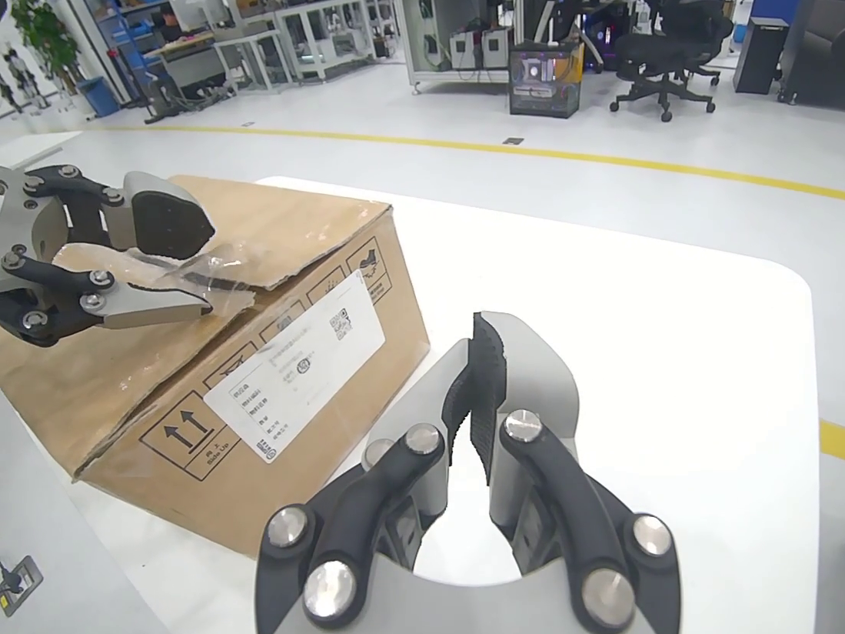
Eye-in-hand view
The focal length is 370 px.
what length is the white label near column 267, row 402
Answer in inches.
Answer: 4.9in.
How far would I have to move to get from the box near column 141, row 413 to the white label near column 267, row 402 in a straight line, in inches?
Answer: 2.6in.
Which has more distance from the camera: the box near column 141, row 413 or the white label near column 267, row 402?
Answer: The white label.
